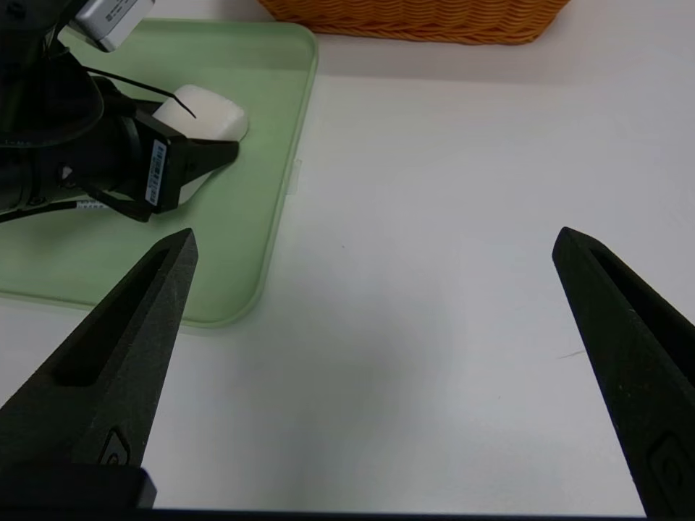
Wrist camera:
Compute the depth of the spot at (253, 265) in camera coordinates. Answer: 32.2 centimeters
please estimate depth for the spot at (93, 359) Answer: 8.0 centimeters
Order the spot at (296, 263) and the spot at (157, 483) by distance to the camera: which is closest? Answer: The spot at (157, 483)
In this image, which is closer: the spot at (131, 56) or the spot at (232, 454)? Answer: The spot at (232, 454)
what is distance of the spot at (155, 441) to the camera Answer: 28.0 centimeters
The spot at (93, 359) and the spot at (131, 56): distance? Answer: 41.4 centimeters
